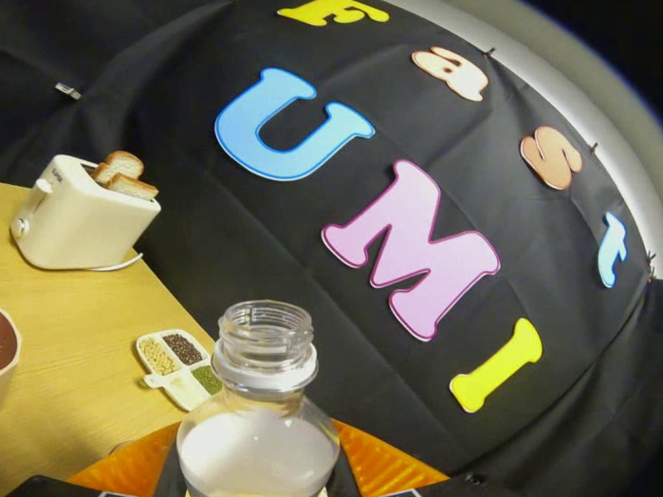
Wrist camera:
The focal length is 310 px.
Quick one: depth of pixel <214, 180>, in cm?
Around 66.1 cm
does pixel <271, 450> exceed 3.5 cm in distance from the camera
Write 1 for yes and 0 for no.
1
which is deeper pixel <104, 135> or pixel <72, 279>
Pixel <104, 135>
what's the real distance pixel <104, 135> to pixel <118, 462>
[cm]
Around 97.8 cm
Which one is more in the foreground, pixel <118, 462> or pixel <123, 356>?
Pixel <118, 462>
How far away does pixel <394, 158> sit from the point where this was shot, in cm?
Around 69.1 cm
